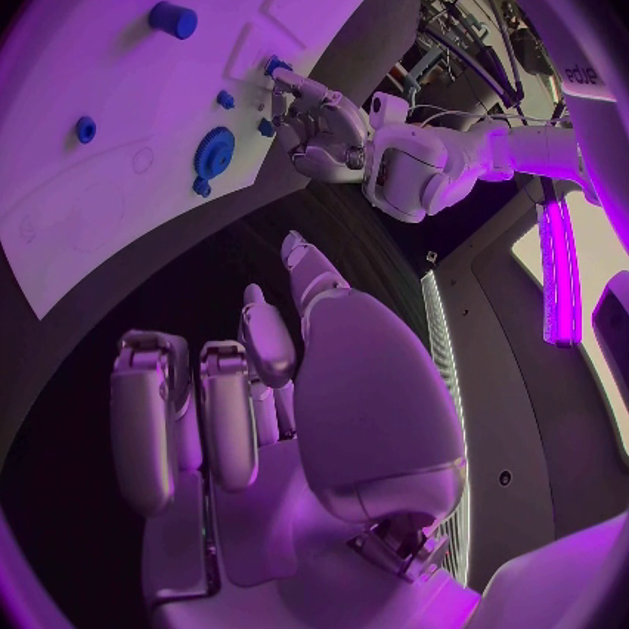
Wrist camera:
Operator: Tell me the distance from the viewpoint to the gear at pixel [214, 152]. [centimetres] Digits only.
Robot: 19.5
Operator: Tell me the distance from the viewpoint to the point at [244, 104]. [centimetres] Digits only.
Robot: 19.1
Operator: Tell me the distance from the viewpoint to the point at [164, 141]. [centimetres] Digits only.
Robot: 13.4
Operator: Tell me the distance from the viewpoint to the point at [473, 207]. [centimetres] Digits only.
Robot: 232.7
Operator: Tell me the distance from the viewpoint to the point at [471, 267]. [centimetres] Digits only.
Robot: 210.5
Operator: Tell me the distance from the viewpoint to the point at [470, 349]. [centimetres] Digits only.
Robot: 154.5
